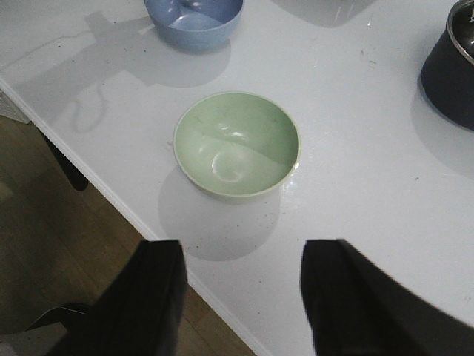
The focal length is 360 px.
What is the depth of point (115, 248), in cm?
111.4
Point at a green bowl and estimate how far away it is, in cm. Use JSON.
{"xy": [235, 142], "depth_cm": 42.5}
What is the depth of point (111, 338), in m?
0.074
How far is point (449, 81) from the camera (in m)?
0.454
